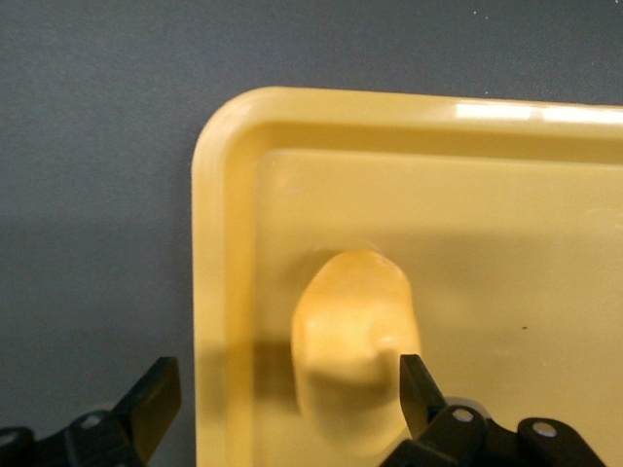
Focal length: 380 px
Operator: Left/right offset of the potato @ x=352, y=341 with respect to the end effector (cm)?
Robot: 2.7 to the right
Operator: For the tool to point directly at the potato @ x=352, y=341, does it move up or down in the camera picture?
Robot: up
